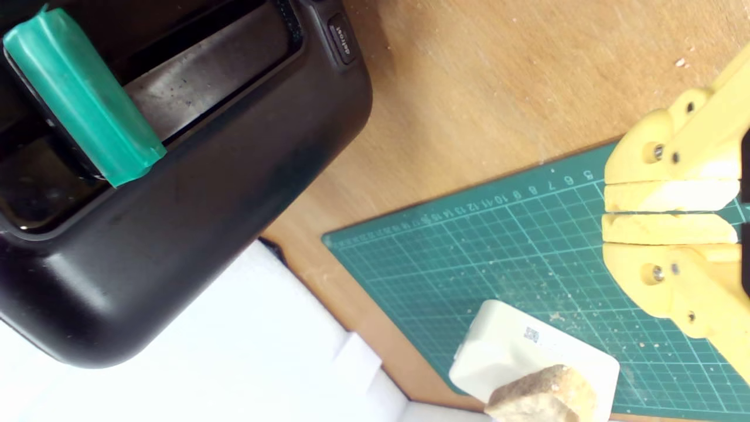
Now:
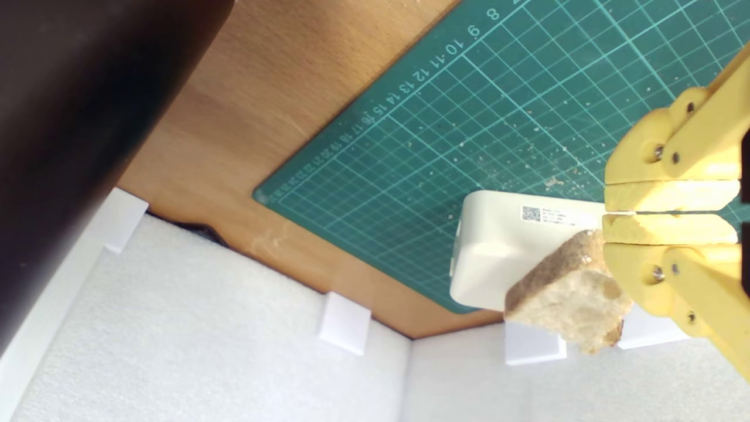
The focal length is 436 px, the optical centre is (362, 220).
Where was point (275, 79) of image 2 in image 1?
[368, 171]
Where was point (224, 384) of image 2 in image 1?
[246, 376]
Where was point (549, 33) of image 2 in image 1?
[571, 215]
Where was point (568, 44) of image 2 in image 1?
[584, 227]
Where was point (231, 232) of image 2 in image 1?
[294, 257]
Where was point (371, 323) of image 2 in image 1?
[379, 371]
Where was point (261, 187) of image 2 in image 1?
[330, 234]
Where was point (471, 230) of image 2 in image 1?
[480, 329]
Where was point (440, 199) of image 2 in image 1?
[464, 294]
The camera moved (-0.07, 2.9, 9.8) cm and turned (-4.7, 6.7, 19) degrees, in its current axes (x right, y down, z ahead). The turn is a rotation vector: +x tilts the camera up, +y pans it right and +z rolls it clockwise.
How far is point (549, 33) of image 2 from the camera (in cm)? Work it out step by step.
In image 1: (571, 215)
Lens distortion: small
Corrected for the turn = (571, 215) rotated by (4.7, -6.7, -19) degrees = (496, 123)
Shift in y = 123 - 33 = 90 px
Pixels from centre = 123 - 220 = -97 px
Depth = (focal length × move down - pixels from centre × move ahead) / shift = (436 × 2.9 - (-97) × 9.8) / 90 = (1264.4 - (-950.6)) / 90 = 2215 / 90 = 24.6 cm
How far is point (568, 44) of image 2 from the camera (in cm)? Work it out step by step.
In image 1: (584, 227)
Lens distortion: small
Corrected for the turn = (584, 227) rotated by (4.7, -6.7, -19) degrees = (511, 131)
Shift in y = 131 - 44 = 87 px
Pixels from centre = 131 - 220 = -89 px
Depth = (focal length × move down - pixels from centre × move ahead) / shift = (436 × 2.9 - (-89) × 9.8) / 87 = (1264.4 - (-872.2)) / 87 = 2136.6 / 87 = 24.6 cm
